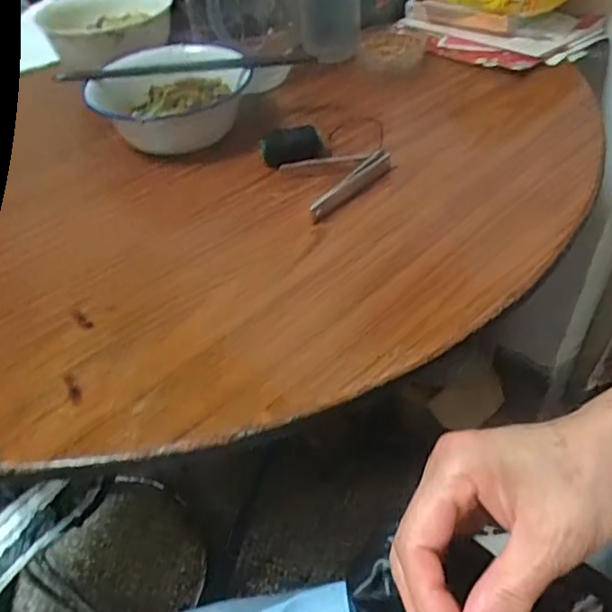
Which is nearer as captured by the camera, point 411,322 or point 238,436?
point 238,436

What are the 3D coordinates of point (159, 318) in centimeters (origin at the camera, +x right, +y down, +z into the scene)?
(-10.0, 0.8, 38.9)

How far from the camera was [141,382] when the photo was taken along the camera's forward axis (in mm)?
342

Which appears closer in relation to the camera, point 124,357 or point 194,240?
point 124,357

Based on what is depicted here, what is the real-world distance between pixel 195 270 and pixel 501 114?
0.339 meters

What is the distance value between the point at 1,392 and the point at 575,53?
657 millimetres

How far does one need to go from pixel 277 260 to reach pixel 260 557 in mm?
783

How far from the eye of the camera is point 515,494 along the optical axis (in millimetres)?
249

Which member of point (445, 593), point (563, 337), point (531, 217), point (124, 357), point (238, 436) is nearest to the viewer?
point (445, 593)

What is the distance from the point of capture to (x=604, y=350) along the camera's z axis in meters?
1.056

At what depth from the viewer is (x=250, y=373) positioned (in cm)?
34.2

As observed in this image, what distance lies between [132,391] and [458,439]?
0.190 meters

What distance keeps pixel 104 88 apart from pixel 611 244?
30.13 inches

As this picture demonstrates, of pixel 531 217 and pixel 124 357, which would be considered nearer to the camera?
pixel 124 357

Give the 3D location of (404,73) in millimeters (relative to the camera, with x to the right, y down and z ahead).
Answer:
(108, -254, 618)

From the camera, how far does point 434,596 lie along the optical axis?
244mm

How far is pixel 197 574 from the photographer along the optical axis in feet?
3.308

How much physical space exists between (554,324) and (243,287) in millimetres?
770

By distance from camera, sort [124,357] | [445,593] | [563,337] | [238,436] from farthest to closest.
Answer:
[563,337] > [124,357] > [238,436] > [445,593]

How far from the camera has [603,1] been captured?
25.93 inches

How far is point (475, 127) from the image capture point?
0.546 metres

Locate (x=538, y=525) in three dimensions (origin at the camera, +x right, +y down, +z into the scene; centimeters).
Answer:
(10.0, 9.4, 24.2)

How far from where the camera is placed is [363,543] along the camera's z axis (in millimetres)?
1052
